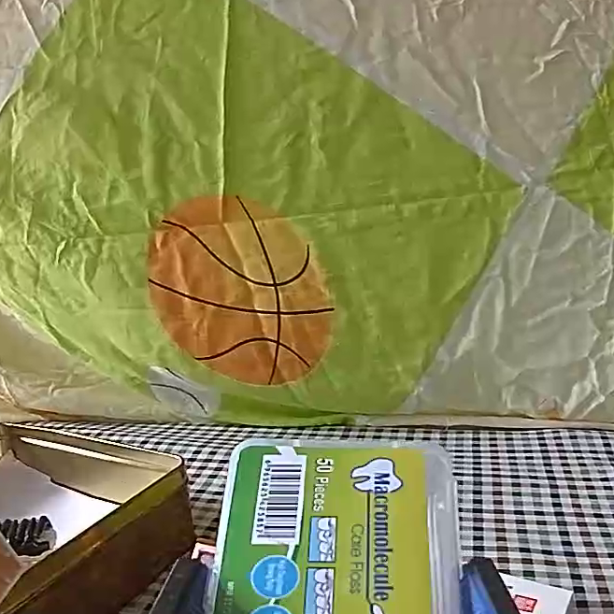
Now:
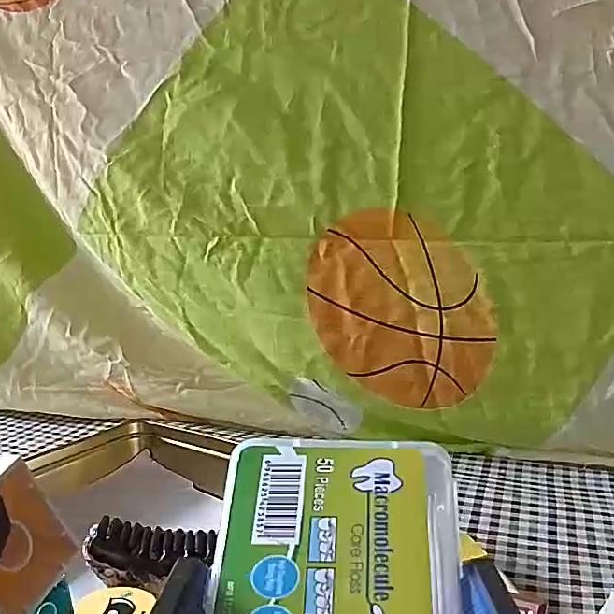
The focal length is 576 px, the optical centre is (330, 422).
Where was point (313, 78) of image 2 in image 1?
[140, 76]
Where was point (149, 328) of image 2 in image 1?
[21, 334]
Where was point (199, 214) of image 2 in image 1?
[47, 221]
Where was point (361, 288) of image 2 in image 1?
[197, 273]
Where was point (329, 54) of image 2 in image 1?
[154, 51]
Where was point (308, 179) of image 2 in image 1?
[141, 175]
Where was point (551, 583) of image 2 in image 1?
hidden
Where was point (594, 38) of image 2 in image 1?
out of view
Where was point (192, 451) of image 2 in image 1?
[45, 448]
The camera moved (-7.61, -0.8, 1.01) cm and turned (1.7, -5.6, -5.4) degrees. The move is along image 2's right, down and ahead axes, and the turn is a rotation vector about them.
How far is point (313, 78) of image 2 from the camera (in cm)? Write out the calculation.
In image 1: (140, 76)
Lens distortion: too large to triangulate
Estimated depth: about 40.2 cm
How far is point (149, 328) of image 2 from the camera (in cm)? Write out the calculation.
In image 1: (21, 334)
Lens distortion: too large to triangulate
Estimated depth: about 52.1 cm
